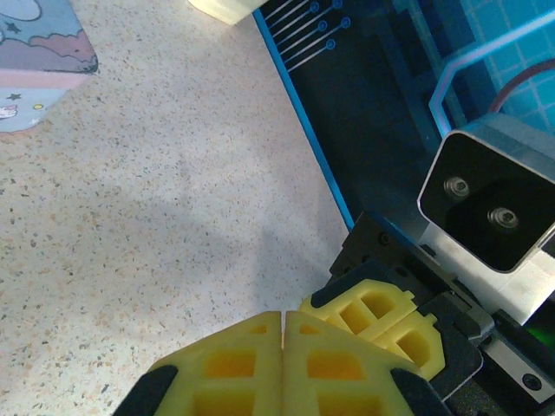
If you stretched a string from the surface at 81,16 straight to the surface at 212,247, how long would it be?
8.9 in
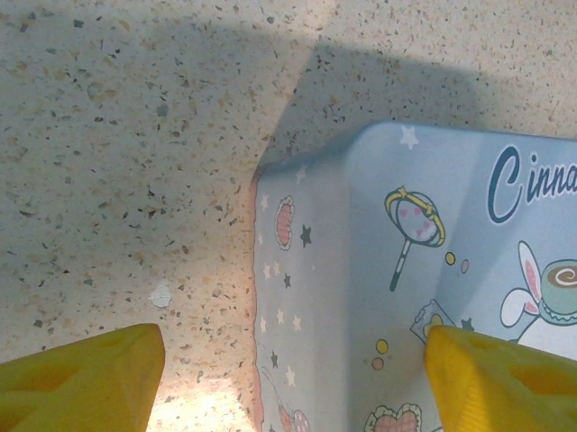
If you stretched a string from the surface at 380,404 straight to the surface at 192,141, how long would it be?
4.3 in
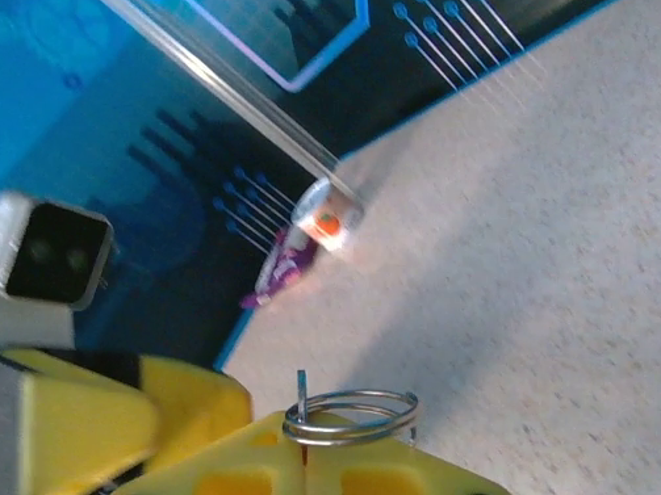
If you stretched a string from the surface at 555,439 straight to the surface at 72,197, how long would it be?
27.8 in
